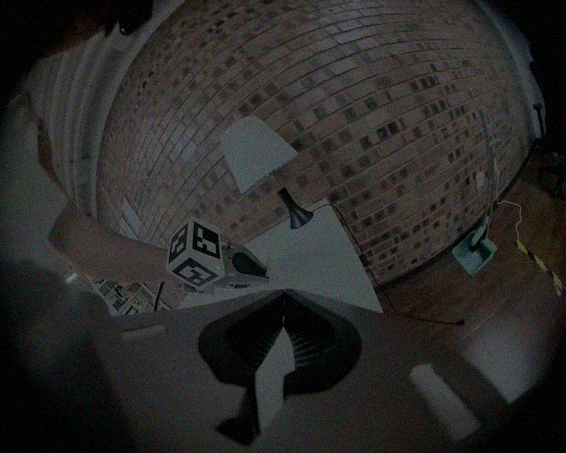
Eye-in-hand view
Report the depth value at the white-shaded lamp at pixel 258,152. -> 0.307 m
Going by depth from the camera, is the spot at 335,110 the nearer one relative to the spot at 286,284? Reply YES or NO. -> NO
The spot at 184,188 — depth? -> 0.590 m
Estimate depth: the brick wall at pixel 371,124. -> 0.370 m
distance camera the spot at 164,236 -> 0.783 m
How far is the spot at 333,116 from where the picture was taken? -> 0.384 m
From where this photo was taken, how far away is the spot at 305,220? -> 0.434 m
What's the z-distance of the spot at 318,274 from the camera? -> 0.224 m
